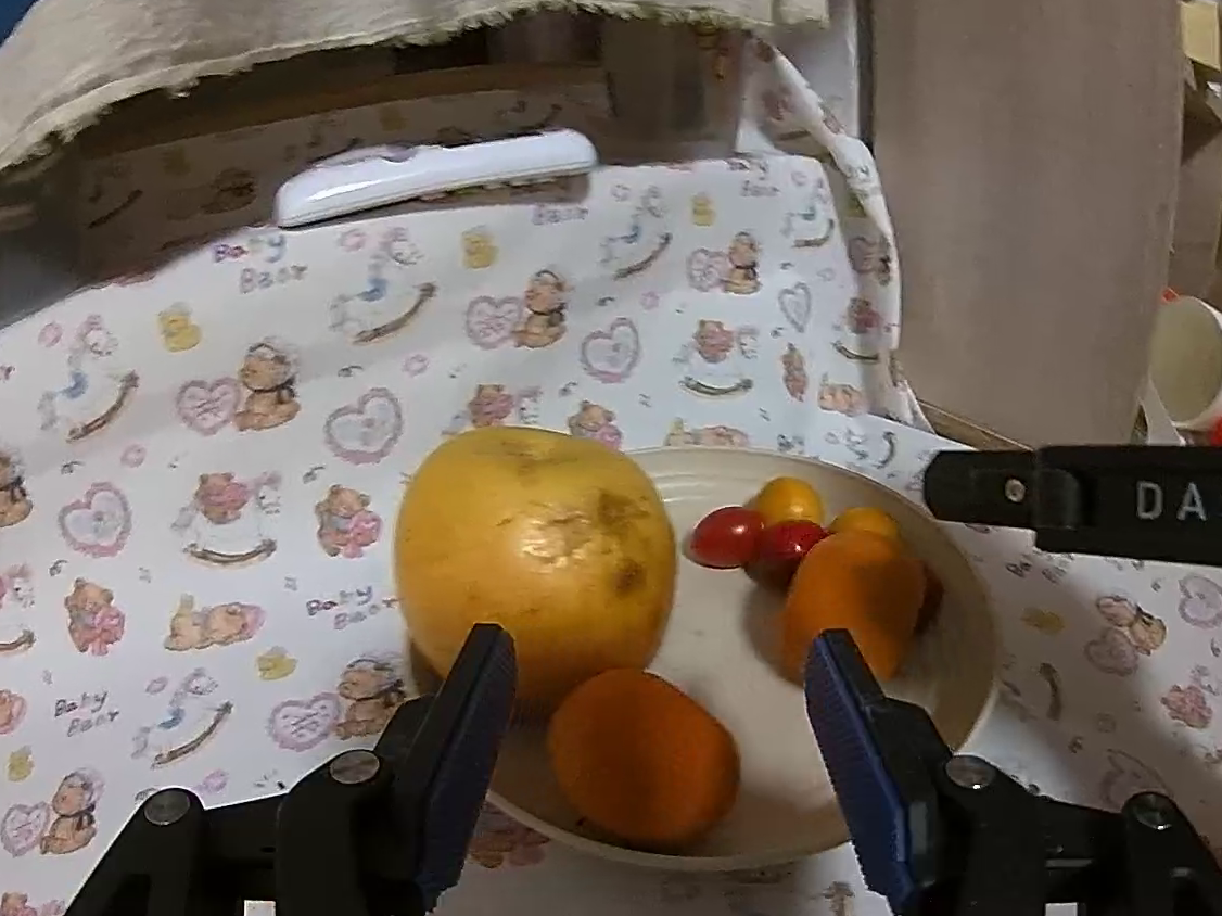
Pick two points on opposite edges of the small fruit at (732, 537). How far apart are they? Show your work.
Actual span ≈ 2.7 cm
Endpoints: (691, 537), (760, 537)
Span in the image = 760 − 691 = 69 px
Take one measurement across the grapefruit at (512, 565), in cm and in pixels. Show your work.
Actual span ≈ 7.9 cm
Endpoints: (394, 543), (672, 596)
Span in the image = √((672 − 394)² + (596 − 543)²) = 283 px
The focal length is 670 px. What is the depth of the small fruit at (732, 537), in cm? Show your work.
Distance = focal length × actual span ÷ span in the image = 670 × 2.7 ÷ 69 = 26.2 cm
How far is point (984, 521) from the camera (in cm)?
15.1
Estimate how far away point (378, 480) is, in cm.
28.1
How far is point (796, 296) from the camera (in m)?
0.392
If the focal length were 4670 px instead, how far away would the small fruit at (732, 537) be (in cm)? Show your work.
Distance = focal length × actual span ÷ span in the image = 4670 × 2.7 ÷ 69 = 182.7 cm
